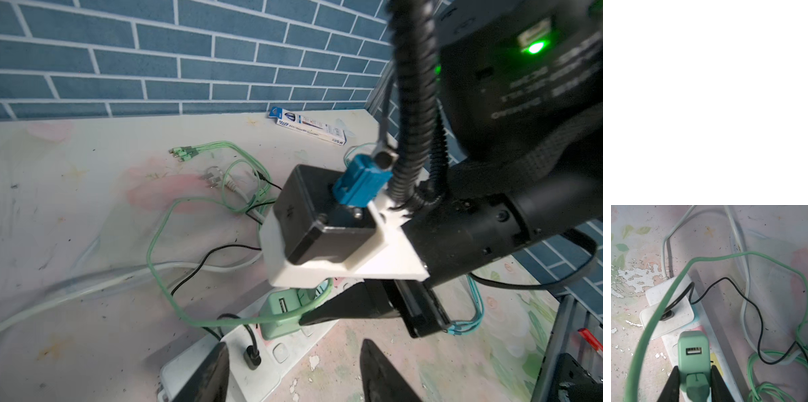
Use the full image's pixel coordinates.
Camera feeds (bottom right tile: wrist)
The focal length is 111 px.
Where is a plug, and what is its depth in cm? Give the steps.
Location: (692, 351)
Endpoints: (678, 365), (710, 364)
Apparent size = √((710 - 678)² + (365 - 364)²) = 32 px
Real size ≈ 2.5 cm
Distance from the camera = focal length × real size / apparent size = 111 × 2.5 / 32 = 8.7 cm
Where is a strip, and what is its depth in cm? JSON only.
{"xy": [720, 353], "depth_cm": 16.8}
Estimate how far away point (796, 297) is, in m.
0.206
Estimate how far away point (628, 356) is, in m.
0.199
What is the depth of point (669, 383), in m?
0.072
